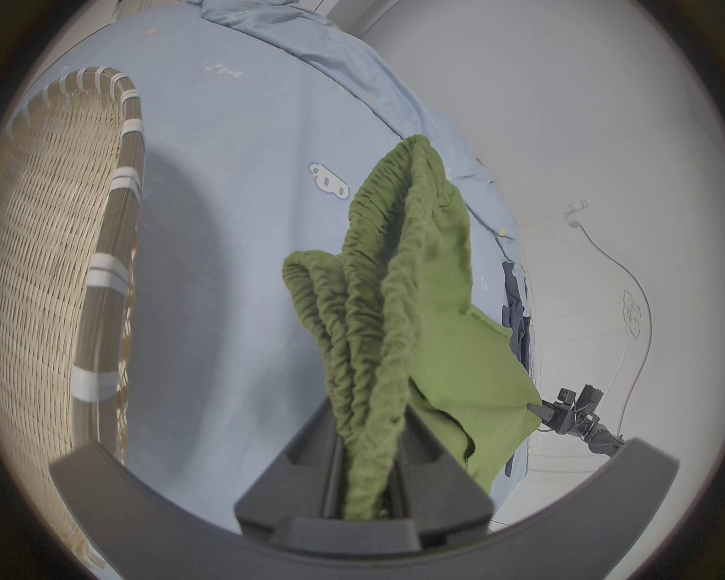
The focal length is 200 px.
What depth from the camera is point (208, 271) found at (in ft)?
0.35

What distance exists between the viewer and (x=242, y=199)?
13.0cm

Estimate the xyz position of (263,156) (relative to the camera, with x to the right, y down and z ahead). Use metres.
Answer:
(-0.091, -0.124, 0.147)

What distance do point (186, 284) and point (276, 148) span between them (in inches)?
5.95

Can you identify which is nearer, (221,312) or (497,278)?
(221,312)

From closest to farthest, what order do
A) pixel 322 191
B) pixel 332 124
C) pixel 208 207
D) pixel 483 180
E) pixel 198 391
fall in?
pixel 198 391 → pixel 208 207 → pixel 322 191 → pixel 332 124 → pixel 483 180

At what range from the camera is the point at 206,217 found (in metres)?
0.11

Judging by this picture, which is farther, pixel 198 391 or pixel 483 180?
pixel 483 180

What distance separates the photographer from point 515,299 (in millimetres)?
557

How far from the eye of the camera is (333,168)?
19.9 cm

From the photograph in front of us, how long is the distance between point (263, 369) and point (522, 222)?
155.4 cm

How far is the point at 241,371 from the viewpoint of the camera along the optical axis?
0.349 ft

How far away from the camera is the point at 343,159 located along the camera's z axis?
213mm

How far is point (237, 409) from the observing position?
9.8 centimetres

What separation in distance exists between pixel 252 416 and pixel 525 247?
1445 millimetres

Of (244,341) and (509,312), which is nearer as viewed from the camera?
(244,341)

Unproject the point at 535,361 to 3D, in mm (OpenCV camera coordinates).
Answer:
(858, 354, 733)

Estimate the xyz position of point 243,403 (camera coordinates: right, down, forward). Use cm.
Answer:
(-7.5, 7.2, 10.1)

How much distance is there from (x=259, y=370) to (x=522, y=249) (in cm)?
142.8

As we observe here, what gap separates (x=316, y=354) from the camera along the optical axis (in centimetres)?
14.1

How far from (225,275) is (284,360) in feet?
0.23

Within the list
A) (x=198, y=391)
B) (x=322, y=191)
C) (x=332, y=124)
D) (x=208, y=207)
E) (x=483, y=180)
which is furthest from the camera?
(x=483, y=180)
